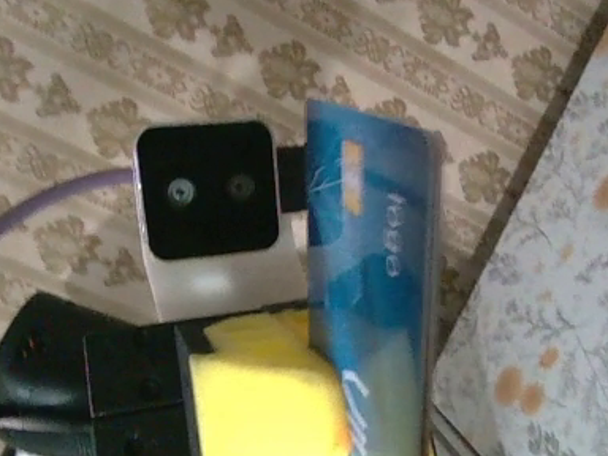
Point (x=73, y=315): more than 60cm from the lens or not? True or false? false
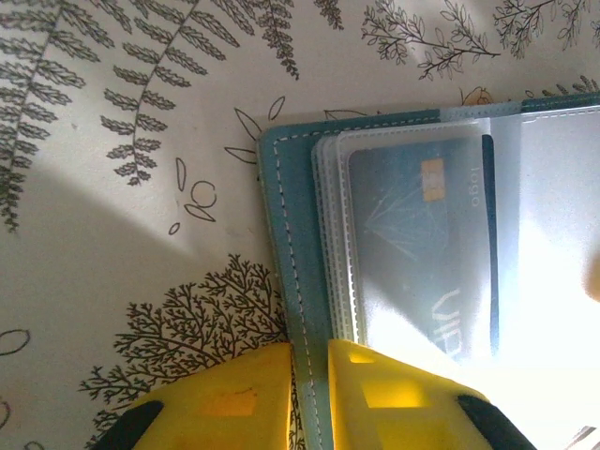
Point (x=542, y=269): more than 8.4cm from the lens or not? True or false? true
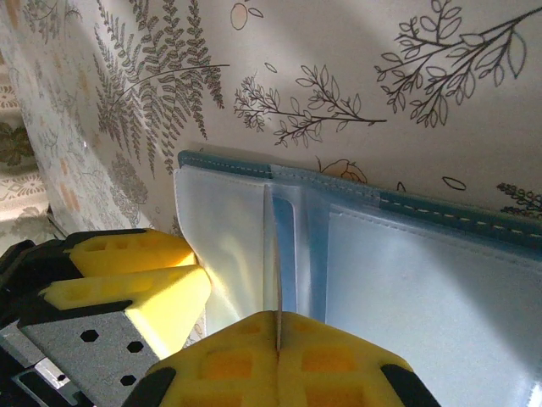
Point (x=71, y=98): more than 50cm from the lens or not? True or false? false
